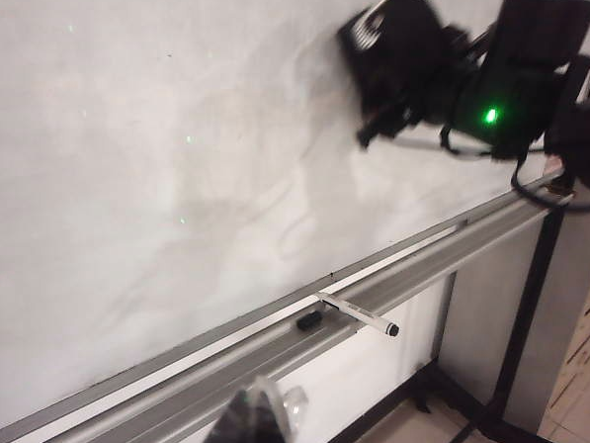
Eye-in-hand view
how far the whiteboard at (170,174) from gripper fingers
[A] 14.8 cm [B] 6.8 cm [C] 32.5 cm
[C] 32.5 cm
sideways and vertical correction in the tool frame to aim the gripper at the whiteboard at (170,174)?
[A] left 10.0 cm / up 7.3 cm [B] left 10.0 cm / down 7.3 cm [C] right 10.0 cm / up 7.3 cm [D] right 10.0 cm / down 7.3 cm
[B] left 10.0 cm / down 7.3 cm
